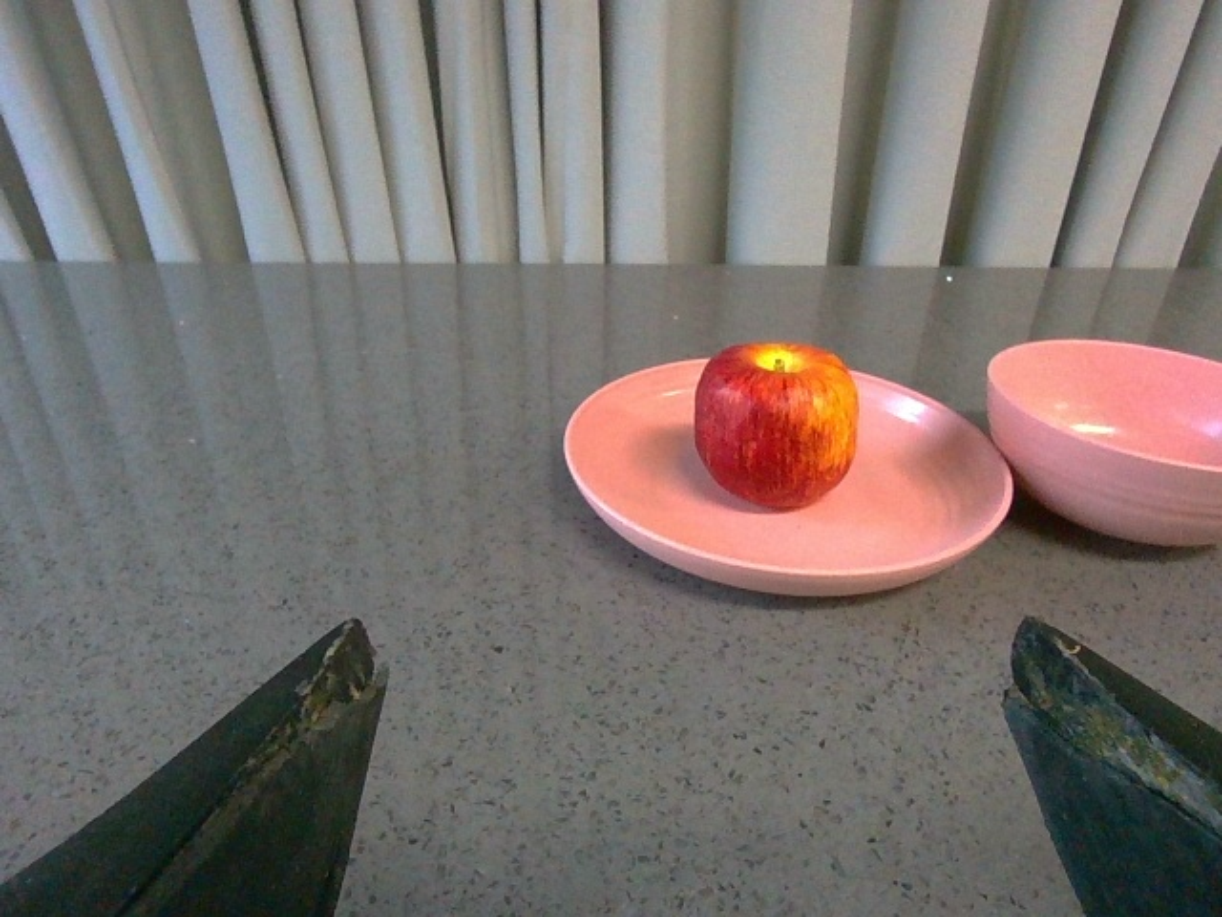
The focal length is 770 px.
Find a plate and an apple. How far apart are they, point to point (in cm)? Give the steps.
Plate: pixel (648, 480), depth ~ 35.3 cm
Apple: pixel (774, 425), depth ~ 29.6 cm
Gap across the image ~ 5.1 cm
Depth gap = 35.3 - 29.6 = 5.7 cm
Total distance = sqrt(gap across the image**2 + depth gap**2) = sqrt(5.1**2 + 5.7**2) = 7.6 cm
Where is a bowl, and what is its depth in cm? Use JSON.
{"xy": [1119, 428], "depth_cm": 38.5}
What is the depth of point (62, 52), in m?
0.632
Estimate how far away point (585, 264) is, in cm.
70.9
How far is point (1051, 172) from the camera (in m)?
0.666
